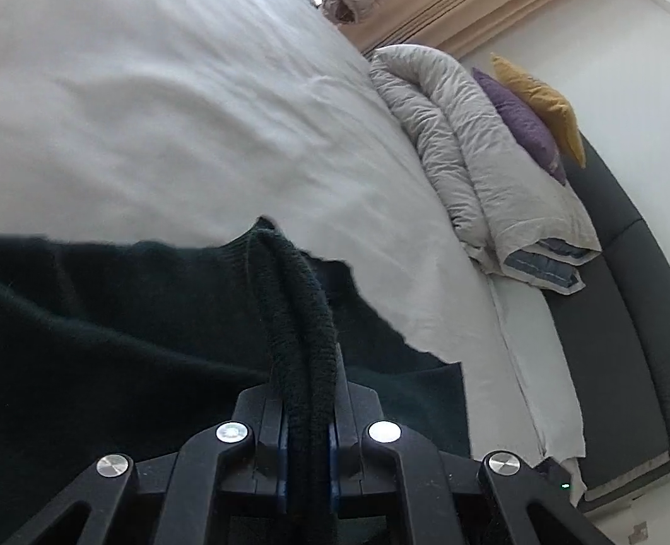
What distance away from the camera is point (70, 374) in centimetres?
13.5

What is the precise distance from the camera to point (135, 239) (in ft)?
0.680

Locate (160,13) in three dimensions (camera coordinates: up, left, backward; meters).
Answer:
(0.295, 0.195, -0.338)

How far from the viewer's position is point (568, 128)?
1197 mm

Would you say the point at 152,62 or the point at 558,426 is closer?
the point at 152,62

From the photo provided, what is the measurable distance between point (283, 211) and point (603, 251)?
166.0 cm

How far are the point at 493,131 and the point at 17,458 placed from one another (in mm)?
1265

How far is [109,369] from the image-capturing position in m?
0.152

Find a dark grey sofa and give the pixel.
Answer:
(646, 329)

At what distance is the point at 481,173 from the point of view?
108.2cm

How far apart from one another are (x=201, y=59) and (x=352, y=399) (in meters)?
0.417

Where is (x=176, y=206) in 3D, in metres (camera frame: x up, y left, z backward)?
(0.045, 0.109, -0.249)

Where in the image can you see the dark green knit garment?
(65, 354)

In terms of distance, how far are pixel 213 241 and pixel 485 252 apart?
3.183 ft

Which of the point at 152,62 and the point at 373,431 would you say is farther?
the point at 152,62

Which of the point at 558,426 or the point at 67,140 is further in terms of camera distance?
the point at 558,426

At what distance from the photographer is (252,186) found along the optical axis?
1.118 ft

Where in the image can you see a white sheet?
(65, 70)

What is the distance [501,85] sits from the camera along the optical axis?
1.269m

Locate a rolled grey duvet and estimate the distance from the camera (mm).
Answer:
(482, 165), 1081 mm

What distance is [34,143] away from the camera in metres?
0.163
